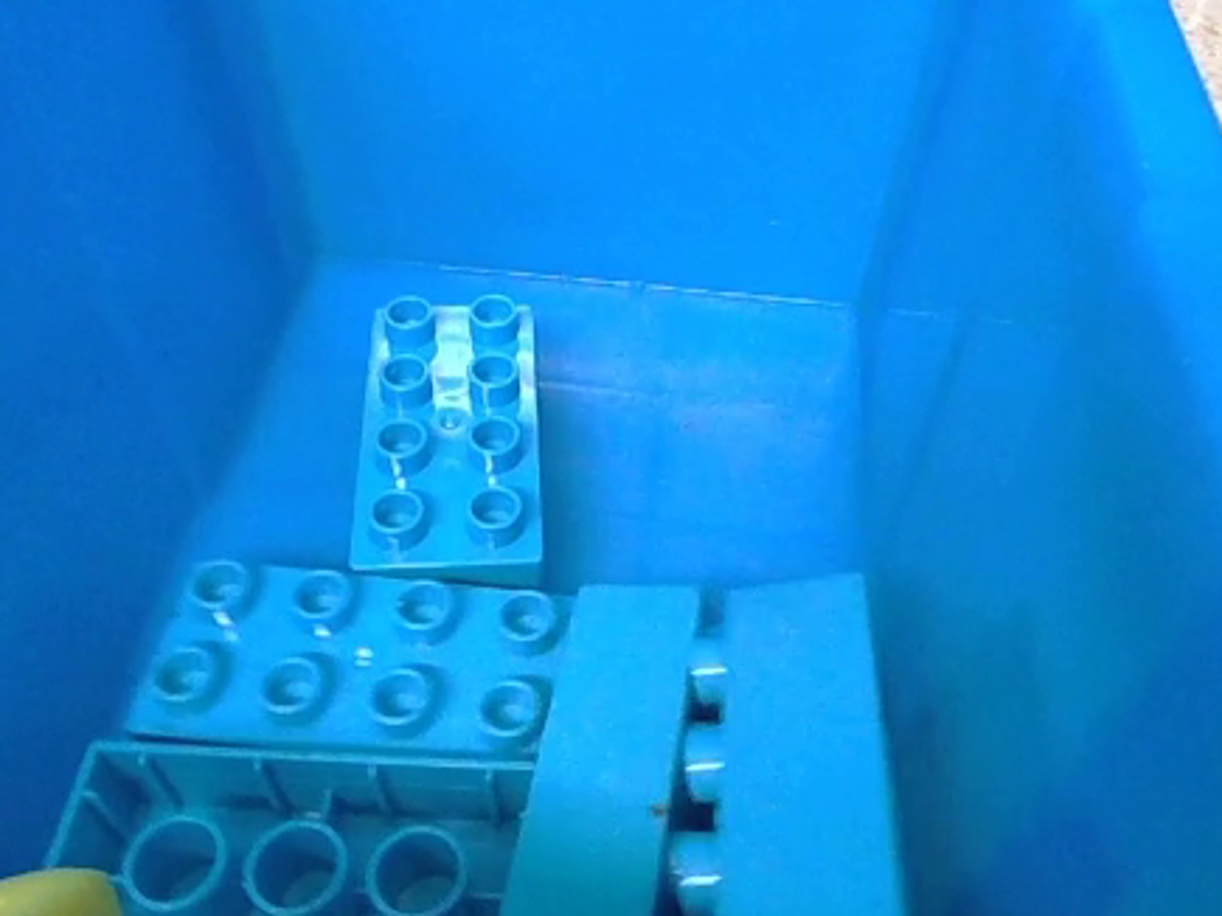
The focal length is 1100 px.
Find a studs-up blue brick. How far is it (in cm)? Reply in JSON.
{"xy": [450, 442], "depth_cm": 19.2}
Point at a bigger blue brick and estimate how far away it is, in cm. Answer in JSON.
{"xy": [304, 883], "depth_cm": 14.6}
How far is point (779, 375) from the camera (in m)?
0.225
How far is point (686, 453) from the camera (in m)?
0.211
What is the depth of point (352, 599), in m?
0.166
